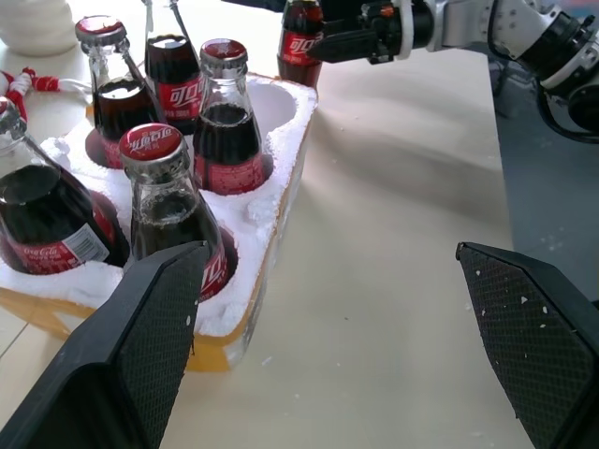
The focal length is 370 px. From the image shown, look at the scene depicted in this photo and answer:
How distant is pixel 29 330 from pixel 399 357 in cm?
27.9

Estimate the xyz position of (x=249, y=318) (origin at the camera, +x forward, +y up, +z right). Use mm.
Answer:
(224, -56, -30)

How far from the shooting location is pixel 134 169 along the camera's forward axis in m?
0.151

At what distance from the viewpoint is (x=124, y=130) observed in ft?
0.807

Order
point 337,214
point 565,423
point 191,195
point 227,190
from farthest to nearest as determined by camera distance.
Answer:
point 337,214, point 227,190, point 191,195, point 565,423

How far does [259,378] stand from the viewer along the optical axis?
26.5 cm

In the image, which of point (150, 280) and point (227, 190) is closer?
point (150, 280)

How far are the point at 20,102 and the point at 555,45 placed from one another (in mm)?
579

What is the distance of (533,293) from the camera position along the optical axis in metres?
0.071

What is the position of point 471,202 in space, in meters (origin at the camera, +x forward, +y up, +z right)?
(0.397, 0.026, 0.187)

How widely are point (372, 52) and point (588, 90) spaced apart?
0.704 feet

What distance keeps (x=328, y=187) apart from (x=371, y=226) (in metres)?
0.064

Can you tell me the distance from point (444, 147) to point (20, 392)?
47.3 cm

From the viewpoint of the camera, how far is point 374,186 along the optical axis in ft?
1.305

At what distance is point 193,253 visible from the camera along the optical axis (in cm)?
9.1

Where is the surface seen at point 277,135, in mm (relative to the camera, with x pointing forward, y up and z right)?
(293, 73, -17)

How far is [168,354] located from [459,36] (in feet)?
1.393

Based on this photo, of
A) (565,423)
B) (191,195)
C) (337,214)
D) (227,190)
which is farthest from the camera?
(337,214)

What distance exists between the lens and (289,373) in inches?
10.58

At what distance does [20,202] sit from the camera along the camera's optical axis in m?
0.177

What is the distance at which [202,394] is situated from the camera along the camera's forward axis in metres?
0.255

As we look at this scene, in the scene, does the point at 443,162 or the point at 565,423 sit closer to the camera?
the point at 565,423

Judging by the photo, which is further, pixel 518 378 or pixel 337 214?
pixel 337 214
